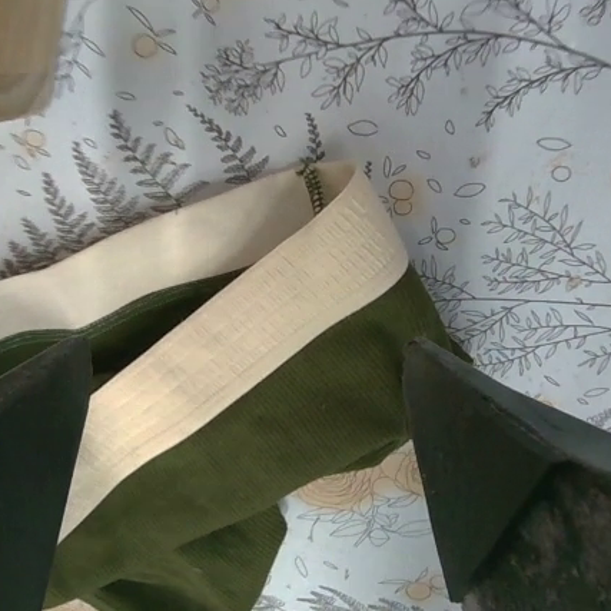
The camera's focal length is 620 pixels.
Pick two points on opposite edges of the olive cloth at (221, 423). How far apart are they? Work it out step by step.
True size ≈ 14.8 cm
Edge pixels: (123, 232), (281, 541)
Size in the image = √((281 - 123)² + (541 - 232)²) = 347 px
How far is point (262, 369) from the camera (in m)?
0.226
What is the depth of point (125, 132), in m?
0.232
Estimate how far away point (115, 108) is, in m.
0.230
